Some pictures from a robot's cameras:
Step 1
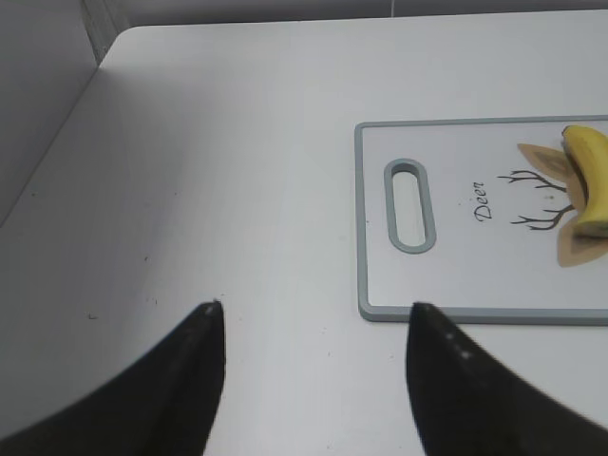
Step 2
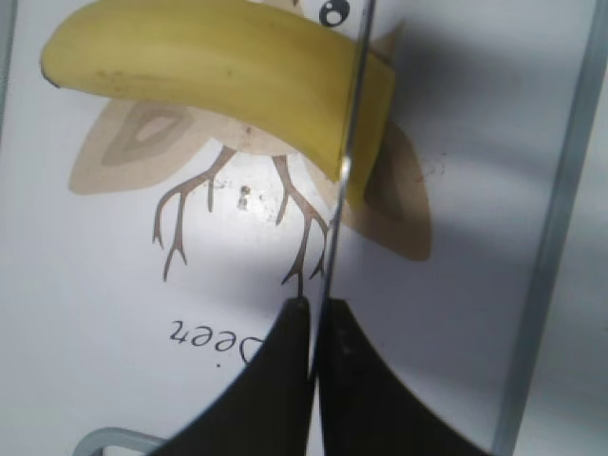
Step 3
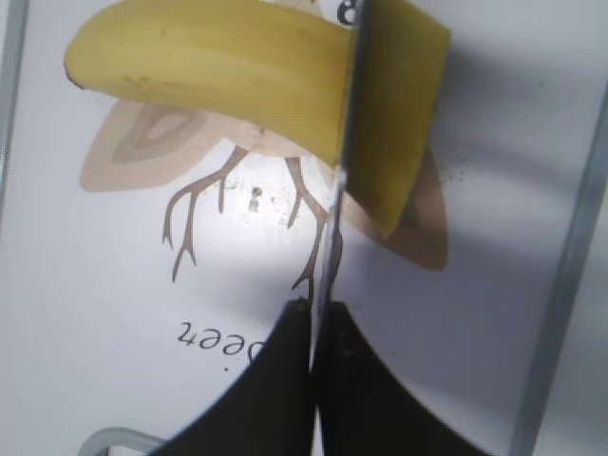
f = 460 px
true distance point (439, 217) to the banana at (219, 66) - 8.5 centimeters
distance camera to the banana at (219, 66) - 12.1 centimeters
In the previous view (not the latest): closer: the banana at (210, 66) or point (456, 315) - the banana at (210, 66)
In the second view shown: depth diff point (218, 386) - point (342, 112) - 4.4 centimeters
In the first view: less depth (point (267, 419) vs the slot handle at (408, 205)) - point (267, 419)
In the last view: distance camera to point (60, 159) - 16.9 centimeters
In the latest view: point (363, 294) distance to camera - 16.2 centimeters
